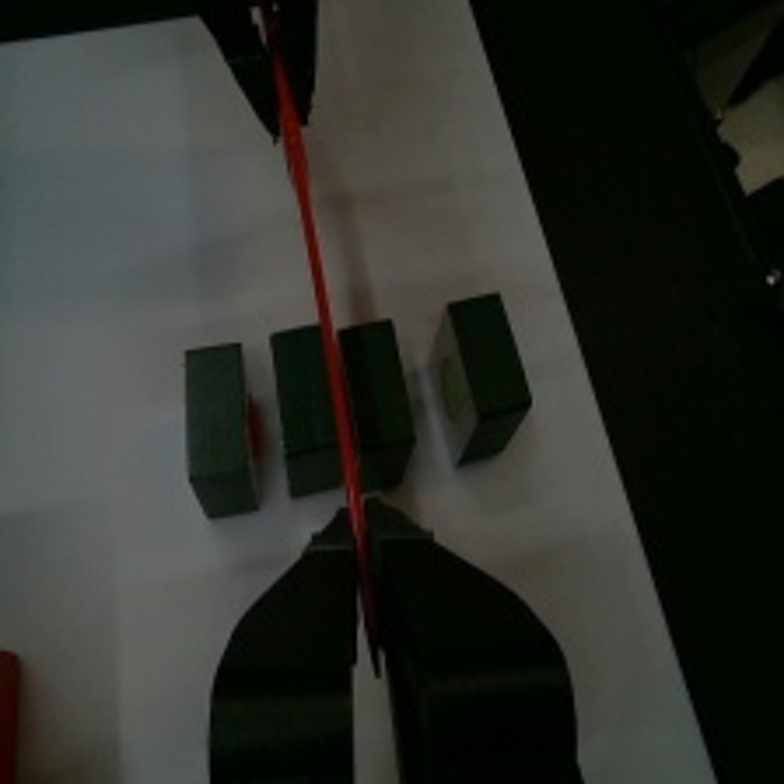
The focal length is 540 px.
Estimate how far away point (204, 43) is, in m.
0.270
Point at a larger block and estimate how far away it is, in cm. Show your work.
Location: (218, 435)
Edge pixels: (186, 434), (248, 428)
Span in pixels = √((248 - 186)² + (434 - 428)²) = 62 px
True span ≈ 2.0 cm
Distance from the camera = focal length · true span / span in pixels = 540 · 2.0 / 62 = 17.4 cm
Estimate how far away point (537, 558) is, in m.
0.188
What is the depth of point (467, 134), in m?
0.254
